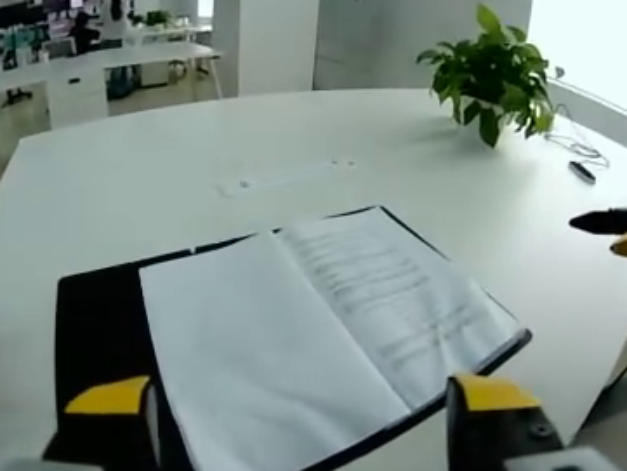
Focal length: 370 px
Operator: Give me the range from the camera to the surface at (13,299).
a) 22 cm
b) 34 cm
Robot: b
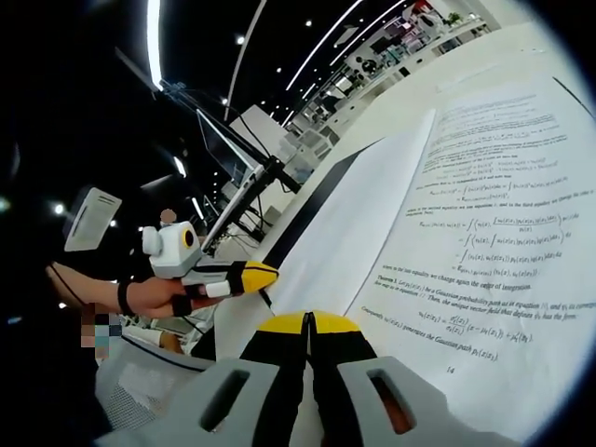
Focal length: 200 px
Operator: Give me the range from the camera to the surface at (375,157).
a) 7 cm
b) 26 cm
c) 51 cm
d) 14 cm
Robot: b
